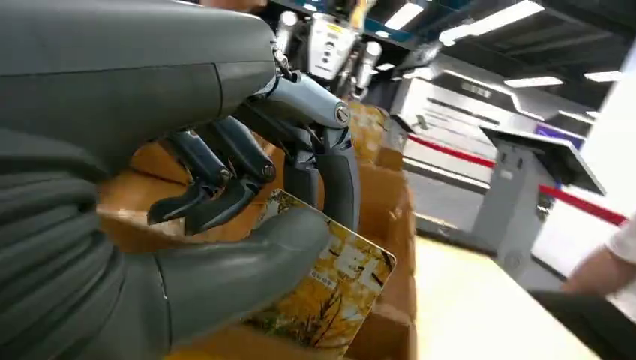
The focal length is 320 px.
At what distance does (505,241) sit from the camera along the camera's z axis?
4.186ft

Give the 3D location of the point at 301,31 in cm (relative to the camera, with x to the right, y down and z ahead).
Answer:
(-13.2, -91.2, 194.5)

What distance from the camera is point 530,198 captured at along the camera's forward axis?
1.252m

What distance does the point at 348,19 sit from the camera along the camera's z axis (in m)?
1.925

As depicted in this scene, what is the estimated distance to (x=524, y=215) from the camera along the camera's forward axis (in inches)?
49.88

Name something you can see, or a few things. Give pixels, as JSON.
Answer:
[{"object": "yellow card", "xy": [334, 284]}]

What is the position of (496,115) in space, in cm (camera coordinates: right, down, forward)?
(306.7, -116.4, 562.7)

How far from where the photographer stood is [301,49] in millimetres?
1961

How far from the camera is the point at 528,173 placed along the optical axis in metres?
1.222

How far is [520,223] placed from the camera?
127.3 centimetres

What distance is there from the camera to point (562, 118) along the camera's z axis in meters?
5.452
